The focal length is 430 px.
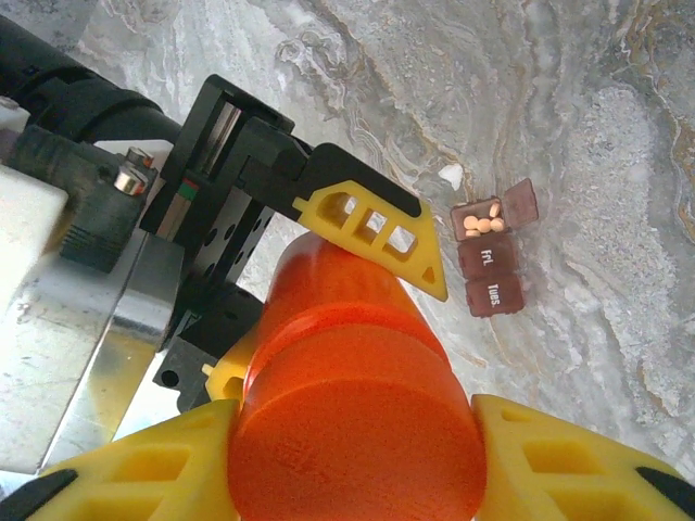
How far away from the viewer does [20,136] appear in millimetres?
69

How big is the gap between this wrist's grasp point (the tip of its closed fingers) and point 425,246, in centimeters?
6.5

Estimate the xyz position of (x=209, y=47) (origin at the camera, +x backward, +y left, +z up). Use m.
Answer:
(-0.466, 0.155, 0.237)

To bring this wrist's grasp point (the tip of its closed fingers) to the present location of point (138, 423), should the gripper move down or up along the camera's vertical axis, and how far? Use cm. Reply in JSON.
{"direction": "down", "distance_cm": 16.4}

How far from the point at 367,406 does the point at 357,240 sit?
69mm

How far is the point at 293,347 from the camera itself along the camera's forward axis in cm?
8.3

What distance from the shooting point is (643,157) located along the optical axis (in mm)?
286

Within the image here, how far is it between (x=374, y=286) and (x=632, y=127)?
279 mm

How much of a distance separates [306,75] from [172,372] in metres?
0.343

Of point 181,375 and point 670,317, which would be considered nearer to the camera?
point 181,375

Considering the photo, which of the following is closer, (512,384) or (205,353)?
(205,353)

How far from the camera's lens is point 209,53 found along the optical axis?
0.466 metres

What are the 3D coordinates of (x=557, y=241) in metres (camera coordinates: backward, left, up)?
(-0.310, -0.153, 0.014)

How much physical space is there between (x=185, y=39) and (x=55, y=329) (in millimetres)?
512

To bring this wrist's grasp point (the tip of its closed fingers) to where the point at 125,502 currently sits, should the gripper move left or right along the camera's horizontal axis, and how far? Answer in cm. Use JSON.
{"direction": "left", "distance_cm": 3.2}

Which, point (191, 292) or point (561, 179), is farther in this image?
point (561, 179)

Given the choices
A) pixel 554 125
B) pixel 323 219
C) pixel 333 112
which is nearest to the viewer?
pixel 323 219

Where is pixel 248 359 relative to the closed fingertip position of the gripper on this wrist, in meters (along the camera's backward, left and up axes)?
(-0.049, 0.035, 0.002)

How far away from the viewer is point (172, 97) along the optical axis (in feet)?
1.609

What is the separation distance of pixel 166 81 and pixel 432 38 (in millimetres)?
319

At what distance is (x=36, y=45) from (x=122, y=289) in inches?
4.98

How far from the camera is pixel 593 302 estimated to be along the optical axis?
0.299 meters

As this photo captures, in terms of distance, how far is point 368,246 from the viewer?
5.26 inches

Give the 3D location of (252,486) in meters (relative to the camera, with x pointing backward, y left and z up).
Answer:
(-0.072, 0.017, -0.039)

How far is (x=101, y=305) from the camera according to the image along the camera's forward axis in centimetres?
6.9

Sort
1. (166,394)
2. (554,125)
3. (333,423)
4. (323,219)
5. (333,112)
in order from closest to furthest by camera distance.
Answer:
(333,423)
(323,219)
(554,125)
(333,112)
(166,394)

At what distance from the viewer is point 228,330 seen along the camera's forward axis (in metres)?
0.152
